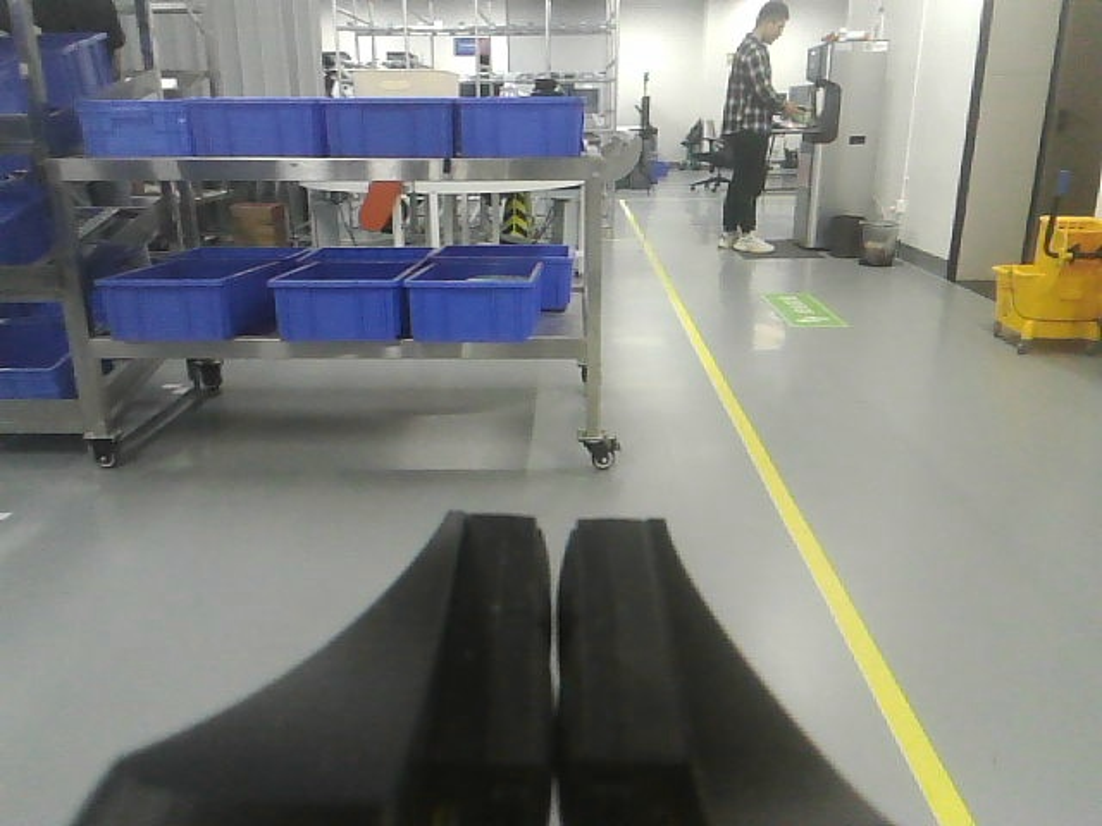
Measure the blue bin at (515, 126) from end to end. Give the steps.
Physical size ≈ 32.7 cm
Edge pixels: (458, 128), (582, 125)
Apparent size = √((582 - 458)² + (128 - 125)²) = 124 px
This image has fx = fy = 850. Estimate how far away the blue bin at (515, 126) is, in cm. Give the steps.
Depth = focal length · physical size / apparent size = 850 · 32.7 / 124 = 224.2 cm
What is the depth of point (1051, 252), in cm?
332.2
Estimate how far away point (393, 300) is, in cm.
224.9
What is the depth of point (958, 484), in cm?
228.1
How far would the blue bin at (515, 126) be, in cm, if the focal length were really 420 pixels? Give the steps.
Depth = focal length · physical size / apparent size = 420 · 32.7 / 124 = 110.8 cm
